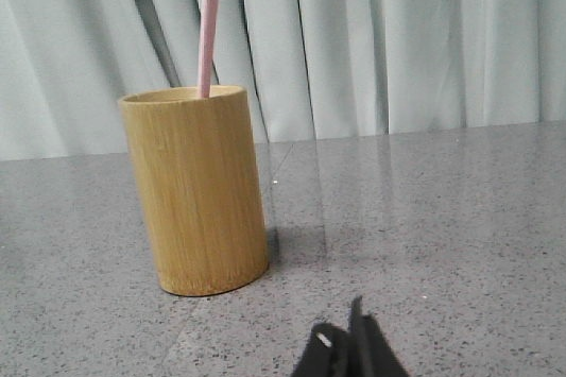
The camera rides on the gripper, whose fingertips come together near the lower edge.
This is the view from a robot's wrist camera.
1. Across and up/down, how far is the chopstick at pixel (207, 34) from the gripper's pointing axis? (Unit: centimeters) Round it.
Aligning the claw with the chopstick at pixel (207, 34) in gripper coordinates takes 8 cm left and 6 cm up.
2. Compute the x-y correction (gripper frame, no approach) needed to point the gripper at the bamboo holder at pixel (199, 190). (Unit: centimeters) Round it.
Move the gripper 9 cm left and 3 cm down.
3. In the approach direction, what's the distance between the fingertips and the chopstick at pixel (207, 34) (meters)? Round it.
0.21 m from the fingertips.
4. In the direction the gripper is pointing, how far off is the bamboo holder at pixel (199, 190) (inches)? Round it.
I'd say 8 in.
